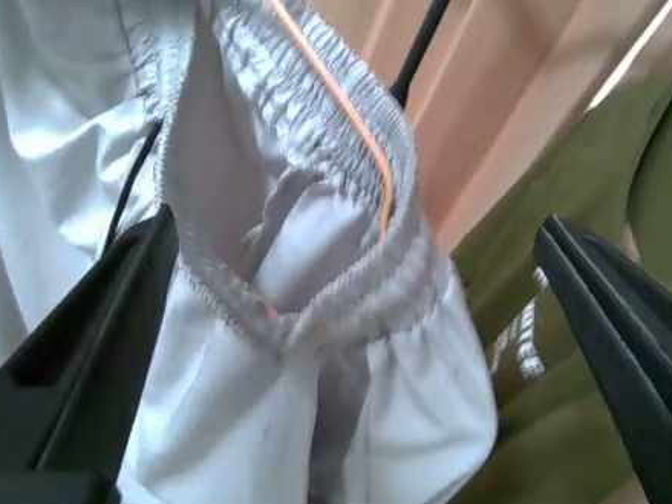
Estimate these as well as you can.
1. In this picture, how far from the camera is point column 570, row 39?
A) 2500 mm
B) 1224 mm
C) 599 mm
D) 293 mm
C) 599 mm
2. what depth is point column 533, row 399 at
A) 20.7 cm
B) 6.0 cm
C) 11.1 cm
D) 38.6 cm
D) 38.6 cm
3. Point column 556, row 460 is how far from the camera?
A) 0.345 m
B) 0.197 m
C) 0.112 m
A) 0.345 m
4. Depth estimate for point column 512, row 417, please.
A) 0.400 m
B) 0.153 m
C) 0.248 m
A) 0.400 m
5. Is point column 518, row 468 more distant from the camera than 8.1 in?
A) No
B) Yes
B) Yes
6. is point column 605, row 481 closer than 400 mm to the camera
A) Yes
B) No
A) Yes
